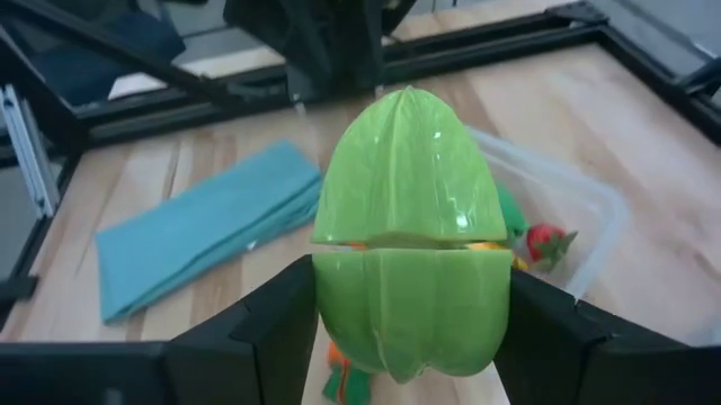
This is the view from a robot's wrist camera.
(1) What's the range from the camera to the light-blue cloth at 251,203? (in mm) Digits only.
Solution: 378
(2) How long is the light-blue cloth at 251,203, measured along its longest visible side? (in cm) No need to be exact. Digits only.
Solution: 24
